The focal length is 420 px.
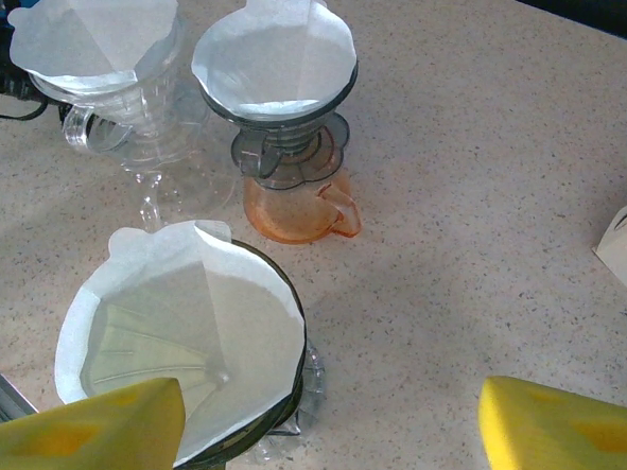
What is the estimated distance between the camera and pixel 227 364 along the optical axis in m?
0.252

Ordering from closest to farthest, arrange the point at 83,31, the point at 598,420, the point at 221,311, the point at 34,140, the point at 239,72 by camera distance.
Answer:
the point at 598,420, the point at 221,311, the point at 239,72, the point at 83,31, the point at 34,140

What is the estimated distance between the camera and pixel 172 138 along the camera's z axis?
326 mm

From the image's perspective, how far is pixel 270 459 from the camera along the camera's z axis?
1.028 ft

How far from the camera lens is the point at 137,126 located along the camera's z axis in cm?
30.0

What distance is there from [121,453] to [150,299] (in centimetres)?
15.2

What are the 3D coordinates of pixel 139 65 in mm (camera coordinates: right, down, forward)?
(-107, -104, 258)

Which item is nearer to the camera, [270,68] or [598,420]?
[598,420]

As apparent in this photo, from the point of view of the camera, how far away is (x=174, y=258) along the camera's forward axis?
0.671 feet

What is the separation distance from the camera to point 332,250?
15.51 inches

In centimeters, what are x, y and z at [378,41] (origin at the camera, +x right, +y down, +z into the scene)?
(8.2, -24.4, 52.7)

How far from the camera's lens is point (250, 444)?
0.170m

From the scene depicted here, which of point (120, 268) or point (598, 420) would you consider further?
point (120, 268)

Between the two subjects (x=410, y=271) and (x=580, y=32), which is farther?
(x=580, y=32)

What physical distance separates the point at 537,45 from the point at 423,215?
293mm

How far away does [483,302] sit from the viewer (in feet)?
1.181

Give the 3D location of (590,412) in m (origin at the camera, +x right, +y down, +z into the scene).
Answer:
(0.048, 0.031, 0.069)

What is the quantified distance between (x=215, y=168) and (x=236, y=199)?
0.048 m

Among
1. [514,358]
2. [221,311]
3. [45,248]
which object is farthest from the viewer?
[45,248]

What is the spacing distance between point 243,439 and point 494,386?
11.9 centimetres

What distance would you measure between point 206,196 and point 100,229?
110 millimetres

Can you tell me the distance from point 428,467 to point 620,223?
262 mm

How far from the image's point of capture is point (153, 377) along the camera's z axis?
217 mm
